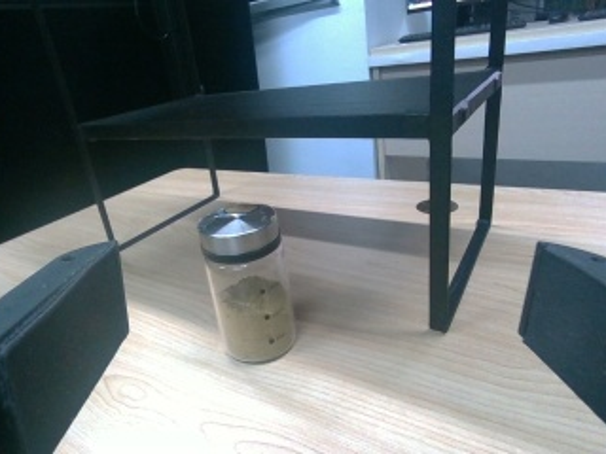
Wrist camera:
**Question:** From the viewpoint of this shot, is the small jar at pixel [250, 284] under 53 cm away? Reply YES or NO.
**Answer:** YES

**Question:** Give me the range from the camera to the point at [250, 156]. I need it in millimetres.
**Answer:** Around 1826 mm.

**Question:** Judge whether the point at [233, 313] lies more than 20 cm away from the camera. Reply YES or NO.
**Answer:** YES

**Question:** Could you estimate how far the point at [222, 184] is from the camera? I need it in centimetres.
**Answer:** Around 92.5 cm.

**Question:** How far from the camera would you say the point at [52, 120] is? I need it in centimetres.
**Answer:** Close to 129.5 cm.

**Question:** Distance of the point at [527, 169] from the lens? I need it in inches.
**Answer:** 61.4 in or so.

